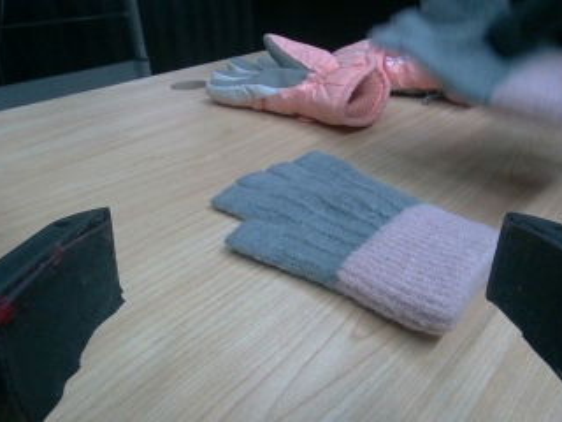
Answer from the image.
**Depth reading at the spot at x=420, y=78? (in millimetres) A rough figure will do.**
about 406 millimeters

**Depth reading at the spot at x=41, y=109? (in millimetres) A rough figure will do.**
about 423 millimeters

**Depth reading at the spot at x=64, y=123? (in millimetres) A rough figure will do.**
about 381 millimeters

